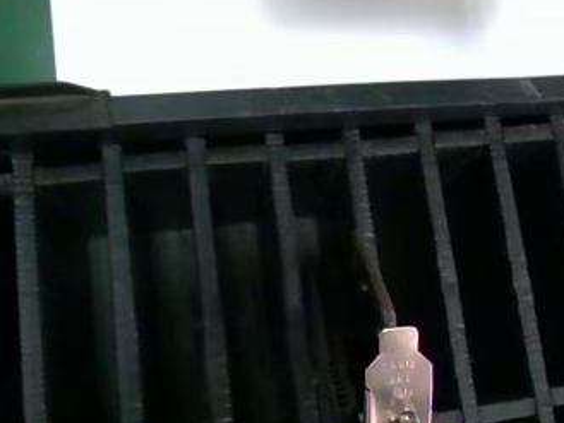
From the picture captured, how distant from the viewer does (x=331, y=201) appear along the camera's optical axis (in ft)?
1.231

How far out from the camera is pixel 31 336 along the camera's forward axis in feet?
1.011

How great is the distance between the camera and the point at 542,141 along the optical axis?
361mm

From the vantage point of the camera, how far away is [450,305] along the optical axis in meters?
0.326

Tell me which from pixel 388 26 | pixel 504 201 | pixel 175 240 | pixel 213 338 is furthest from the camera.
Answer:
pixel 388 26

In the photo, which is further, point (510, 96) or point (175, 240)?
point (175, 240)

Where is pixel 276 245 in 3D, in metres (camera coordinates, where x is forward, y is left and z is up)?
(0.337, 0.002, -0.017)

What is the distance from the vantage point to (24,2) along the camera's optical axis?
120.6 centimetres

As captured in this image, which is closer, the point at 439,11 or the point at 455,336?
the point at 455,336

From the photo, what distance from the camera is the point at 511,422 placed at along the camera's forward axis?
0.327 m

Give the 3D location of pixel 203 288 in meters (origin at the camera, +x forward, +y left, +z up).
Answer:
(0.318, 0.036, -0.036)

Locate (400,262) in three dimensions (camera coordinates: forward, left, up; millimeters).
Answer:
(385, -69, -30)

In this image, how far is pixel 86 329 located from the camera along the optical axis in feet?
1.234

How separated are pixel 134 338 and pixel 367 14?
0.307 meters

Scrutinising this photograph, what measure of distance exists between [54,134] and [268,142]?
98 millimetres

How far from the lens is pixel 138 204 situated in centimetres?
36.2

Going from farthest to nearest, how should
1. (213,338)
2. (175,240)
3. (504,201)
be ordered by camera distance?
(175,240), (504,201), (213,338)

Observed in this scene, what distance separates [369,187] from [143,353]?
144 mm

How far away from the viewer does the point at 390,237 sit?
0.390 m

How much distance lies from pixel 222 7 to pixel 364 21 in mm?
104

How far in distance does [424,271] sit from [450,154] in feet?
0.212

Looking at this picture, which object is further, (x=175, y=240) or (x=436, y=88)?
(x=175, y=240)

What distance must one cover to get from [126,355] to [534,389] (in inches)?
7.72
